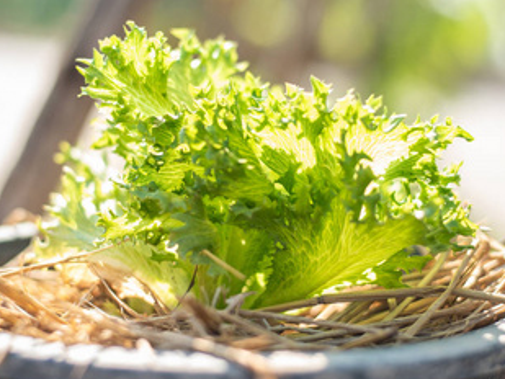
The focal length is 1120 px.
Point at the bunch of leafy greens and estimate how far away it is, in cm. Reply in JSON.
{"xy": [247, 180], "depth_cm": 53.6}
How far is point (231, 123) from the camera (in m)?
0.531
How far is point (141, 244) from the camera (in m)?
0.580
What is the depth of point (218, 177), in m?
0.523
